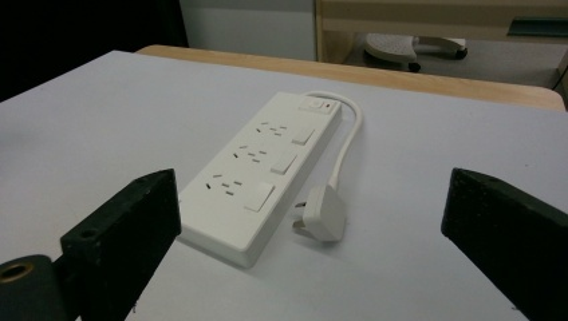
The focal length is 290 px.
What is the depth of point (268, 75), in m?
0.46
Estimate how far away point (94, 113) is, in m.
0.43
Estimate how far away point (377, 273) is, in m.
0.21
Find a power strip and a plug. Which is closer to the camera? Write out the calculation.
Power strip: pixel (237, 197), depth: about 24.3 cm
Plug: pixel (322, 222), depth: about 21.1 cm
Comparison: 21.1 < 24.3
Closer to the camera: plug
